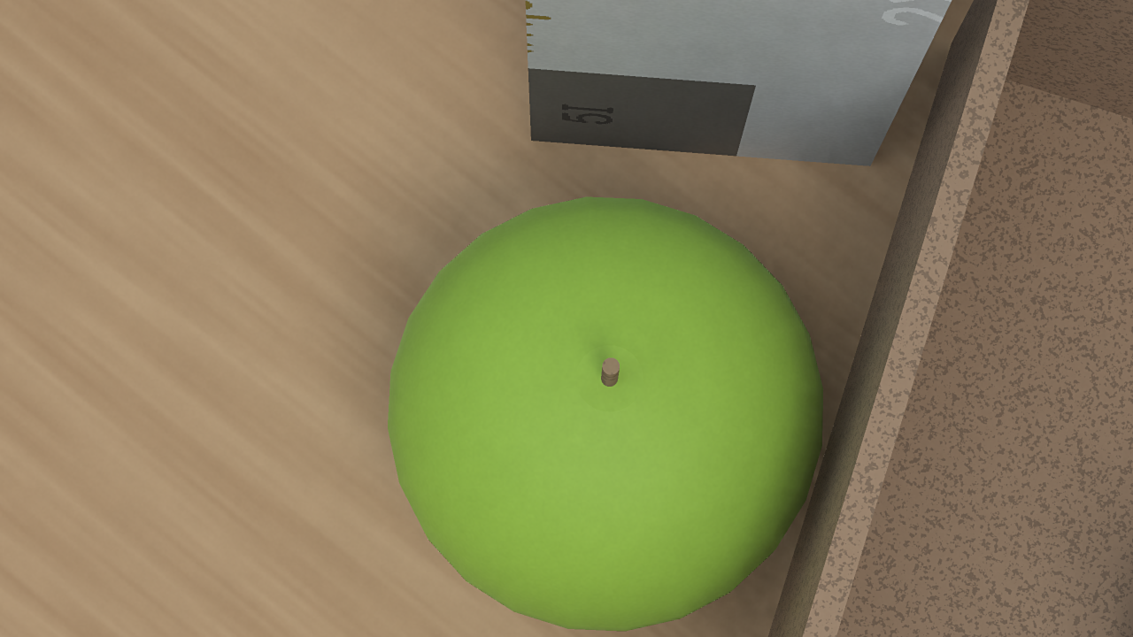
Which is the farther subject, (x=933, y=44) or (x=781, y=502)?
(x=933, y=44)

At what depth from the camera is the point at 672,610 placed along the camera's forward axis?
0.375 meters

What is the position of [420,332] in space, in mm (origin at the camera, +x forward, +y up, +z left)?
(374, -2, 22)

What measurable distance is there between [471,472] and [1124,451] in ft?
0.403

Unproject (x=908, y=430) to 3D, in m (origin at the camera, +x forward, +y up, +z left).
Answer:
(0.417, -0.019, -0.059)

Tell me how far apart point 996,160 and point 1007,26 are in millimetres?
73

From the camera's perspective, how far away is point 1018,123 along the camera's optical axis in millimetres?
428

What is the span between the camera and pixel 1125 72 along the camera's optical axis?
40.8 cm

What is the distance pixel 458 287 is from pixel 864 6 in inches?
2.98

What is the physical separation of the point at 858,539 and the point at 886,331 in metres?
0.039

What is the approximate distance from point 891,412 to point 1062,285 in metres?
0.089

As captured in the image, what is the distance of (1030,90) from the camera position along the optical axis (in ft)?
1.407

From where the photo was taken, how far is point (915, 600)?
16.19 inches

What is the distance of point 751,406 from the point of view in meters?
0.362

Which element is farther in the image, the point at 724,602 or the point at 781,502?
the point at 724,602

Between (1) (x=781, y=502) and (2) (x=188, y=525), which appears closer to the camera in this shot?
(1) (x=781, y=502)

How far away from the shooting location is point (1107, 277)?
422 millimetres

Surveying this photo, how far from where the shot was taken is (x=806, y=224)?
1.401ft

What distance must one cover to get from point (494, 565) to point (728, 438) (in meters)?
0.041

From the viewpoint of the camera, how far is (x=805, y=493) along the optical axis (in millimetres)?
379

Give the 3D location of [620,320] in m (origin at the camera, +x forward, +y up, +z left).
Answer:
(0.359, 0.000, -0.008)
